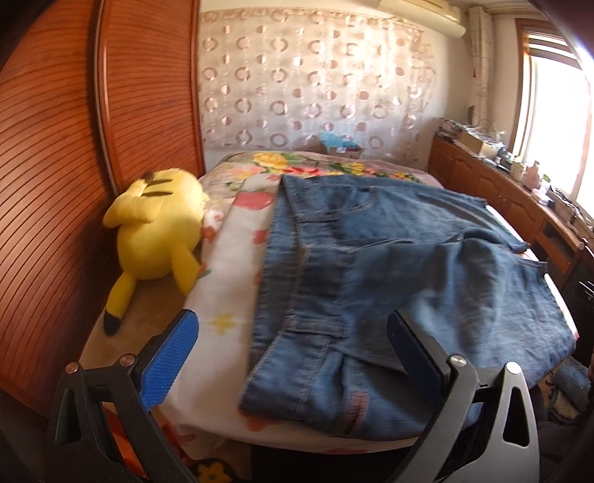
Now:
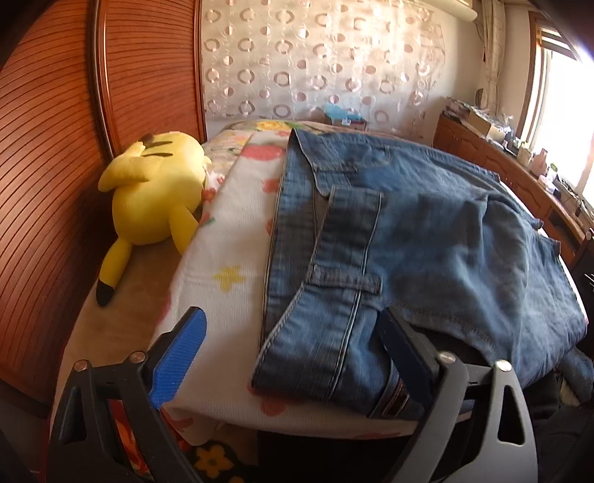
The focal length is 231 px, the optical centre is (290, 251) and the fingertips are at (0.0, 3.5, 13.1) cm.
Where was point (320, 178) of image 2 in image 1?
[303, 229]
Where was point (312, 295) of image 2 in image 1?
[287, 340]
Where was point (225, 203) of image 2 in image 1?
[220, 254]
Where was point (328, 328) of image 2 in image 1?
[297, 367]
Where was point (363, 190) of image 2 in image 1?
[334, 248]
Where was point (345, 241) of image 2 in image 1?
[318, 294]
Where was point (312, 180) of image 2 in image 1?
[296, 230]
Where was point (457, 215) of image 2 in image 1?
[426, 261]
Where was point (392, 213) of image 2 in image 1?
[361, 267]
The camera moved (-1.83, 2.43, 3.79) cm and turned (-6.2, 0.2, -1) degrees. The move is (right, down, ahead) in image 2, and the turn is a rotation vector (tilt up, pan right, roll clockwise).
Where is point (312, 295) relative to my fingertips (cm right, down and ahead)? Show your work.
Match in image 1: (287, 340)
Lens distortion: small
With the camera's turn undone = (287, 340) rotated by (6.2, -0.2, 1) degrees = (285, 312)
Shift in x = 285 - 312 = -27 px
Pixels from centre = 285 - 290 = -5 px
Depth = (focal length · move right - pixels from centre · move ahead) / shift = (231 · (-1.83) - (-5) · 3.79) / (-27) = (-422.73 - (-18.95)) / (-27) = -403.78 / (-27) = 15.0 cm
Right of the camera = (x - centre x) · depth / focal length = (312 - 290) · 15.0 / 231 = 1.4 cm
Down from the camera = (y - centre y) · depth / focal length = (295 - 251) · 15.0 / 231 = 2.9 cm
From the fingertips = (right, down, depth) - fingertips = (1.4, 2.9, 15.0) - (0.0, 3.5, 13.1) = (1.4, -0.6, 1.9) cm
Is that point where the fingertips would close? no
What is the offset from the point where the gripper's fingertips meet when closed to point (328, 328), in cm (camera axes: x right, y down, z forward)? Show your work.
Match in image 1: (297, 367)
Lens distortion: small
With the camera's turn undone = (297, 367) rotated by (6.2, -0.2, 1) degrees = (294, 337)
Shift in x = 294 - 328 = -34 px
Pixels from centre = 294 - 290 = 4 px
Depth = (focal length · move right - pixels from centre · move ahead) / shift = (231 · (-1.83) - 4 · 3.79) / (-34) = (-422.73 - 15.16) / (-34) = -437.89 / (-34) = 12.9 cm
Right of the camera ≈ 2.2 cm
Down from the camera ≈ 4.5 cm
From the fingertips = (right, down, depth) - fingertips = (2.2, 4.5, 12.9) - (0.0, 3.5, 13.1) = (2.2, 1.0, -0.2) cm
Is that point where the fingertips would close? maybe
